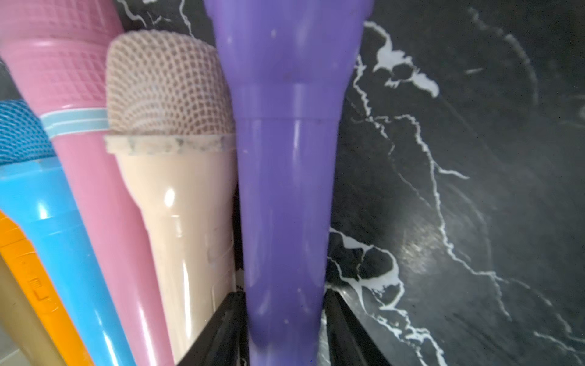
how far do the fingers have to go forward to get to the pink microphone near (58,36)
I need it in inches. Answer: About 1.3 inches.
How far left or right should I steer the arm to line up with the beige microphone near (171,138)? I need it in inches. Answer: Left 1.6 inches.
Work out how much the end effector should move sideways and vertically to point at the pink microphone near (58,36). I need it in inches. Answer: Left 3.7 inches, up 4.0 inches.
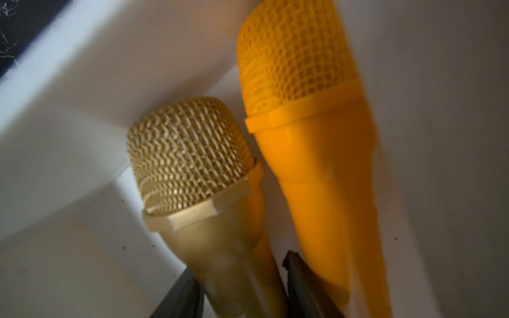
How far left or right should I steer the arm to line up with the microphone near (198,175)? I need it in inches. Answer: Left 0.8 inches.
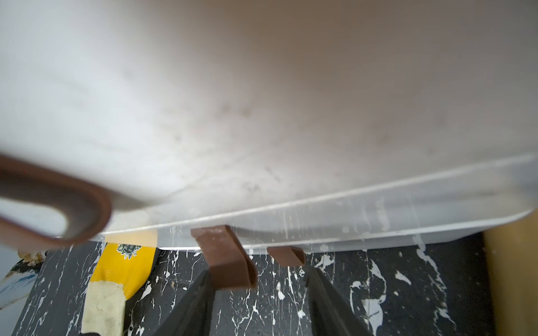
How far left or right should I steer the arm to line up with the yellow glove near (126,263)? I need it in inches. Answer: Left 8.0 inches.
